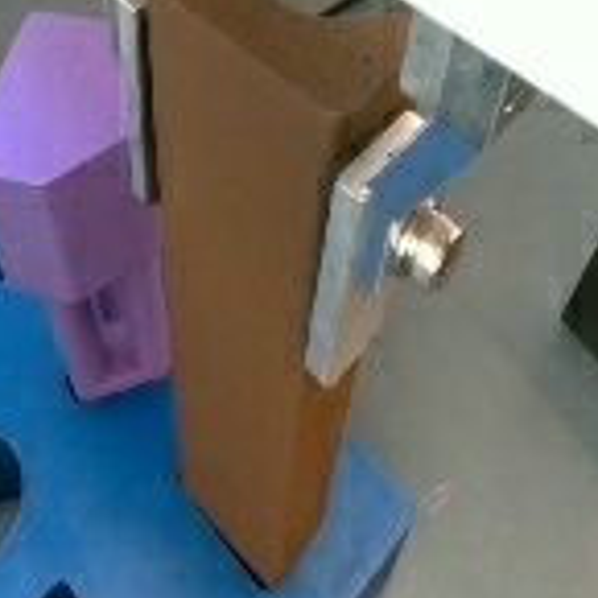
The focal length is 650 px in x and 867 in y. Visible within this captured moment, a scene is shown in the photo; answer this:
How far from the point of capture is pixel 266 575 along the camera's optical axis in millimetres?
215

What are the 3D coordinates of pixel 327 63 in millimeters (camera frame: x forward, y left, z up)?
(115, -5, 30)

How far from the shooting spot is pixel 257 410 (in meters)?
0.167

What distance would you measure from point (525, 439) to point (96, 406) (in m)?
0.197

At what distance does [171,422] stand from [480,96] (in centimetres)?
18.0

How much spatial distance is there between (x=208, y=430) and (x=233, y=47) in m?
0.101

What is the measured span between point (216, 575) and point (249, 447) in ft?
0.206

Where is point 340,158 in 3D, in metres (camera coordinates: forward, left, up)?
(0.114, -0.007, 0.018)

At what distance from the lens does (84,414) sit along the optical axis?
24.9 cm

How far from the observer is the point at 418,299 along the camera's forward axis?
348mm

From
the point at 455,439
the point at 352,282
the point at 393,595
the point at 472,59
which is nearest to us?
the point at 472,59

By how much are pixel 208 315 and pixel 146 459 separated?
98 millimetres

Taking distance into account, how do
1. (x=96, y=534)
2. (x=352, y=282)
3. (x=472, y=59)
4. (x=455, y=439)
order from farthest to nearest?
(x=455, y=439), (x=96, y=534), (x=352, y=282), (x=472, y=59)

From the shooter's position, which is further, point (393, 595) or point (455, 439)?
point (455, 439)

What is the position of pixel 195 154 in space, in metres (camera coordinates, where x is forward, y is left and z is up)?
(0.135, 0.022, 0.022)

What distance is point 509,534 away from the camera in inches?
11.50

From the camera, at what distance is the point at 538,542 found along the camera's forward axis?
0.291m

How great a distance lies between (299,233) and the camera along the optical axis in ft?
0.408

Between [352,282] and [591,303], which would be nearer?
[352,282]

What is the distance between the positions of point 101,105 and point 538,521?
0.749 ft

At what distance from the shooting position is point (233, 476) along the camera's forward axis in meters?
0.197

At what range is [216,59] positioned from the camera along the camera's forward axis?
0.119 metres

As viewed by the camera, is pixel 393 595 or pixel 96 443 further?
pixel 393 595
